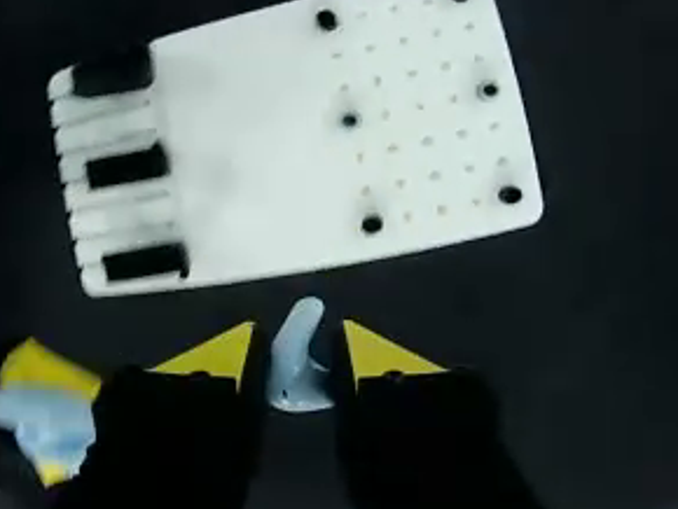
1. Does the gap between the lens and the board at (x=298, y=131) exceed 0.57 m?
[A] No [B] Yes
[A]
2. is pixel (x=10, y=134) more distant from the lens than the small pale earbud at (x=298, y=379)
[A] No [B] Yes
[B]
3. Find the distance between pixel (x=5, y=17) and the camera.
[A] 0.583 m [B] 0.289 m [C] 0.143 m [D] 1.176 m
[B]
